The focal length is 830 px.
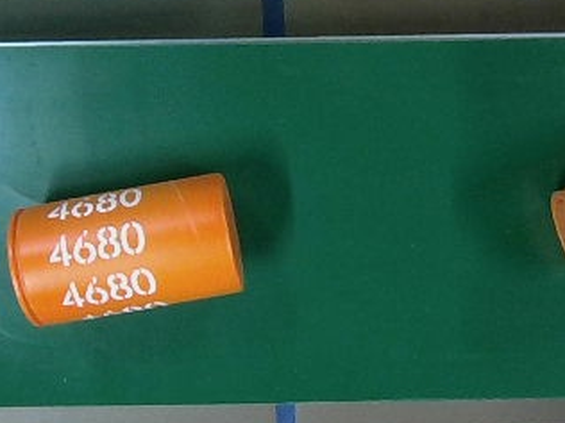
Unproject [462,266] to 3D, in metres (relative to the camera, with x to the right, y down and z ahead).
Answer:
(0.073, 0.022, 0.336)

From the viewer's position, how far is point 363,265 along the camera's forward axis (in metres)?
0.335

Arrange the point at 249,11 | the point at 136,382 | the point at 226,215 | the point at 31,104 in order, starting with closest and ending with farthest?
the point at 226,215 < the point at 31,104 < the point at 136,382 < the point at 249,11

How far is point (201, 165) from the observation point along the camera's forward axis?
326mm

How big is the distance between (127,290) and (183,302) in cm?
4.2

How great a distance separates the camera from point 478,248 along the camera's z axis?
0.335 metres

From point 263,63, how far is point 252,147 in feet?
0.107

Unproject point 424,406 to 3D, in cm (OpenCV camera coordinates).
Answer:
(7.3, 10.0, 42.4)

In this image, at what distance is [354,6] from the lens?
380 mm

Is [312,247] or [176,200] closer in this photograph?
[176,200]

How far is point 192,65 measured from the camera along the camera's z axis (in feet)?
1.042

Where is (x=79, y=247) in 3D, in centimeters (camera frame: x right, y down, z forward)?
(-7.3, 1.3, 29.5)

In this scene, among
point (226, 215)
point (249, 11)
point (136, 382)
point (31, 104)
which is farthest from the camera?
point (249, 11)

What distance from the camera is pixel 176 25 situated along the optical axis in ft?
1.246

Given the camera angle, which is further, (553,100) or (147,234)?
(553,100)

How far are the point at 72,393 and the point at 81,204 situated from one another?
8.8cm

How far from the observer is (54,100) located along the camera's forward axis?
32.0cm

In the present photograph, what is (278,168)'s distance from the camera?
1.071ft

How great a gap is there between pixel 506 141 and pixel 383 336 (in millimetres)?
92

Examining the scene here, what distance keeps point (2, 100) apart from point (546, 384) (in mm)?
248

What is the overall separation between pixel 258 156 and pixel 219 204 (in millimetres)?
39

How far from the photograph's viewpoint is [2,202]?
1.074 ft

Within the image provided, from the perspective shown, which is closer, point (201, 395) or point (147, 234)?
point (147, 234)
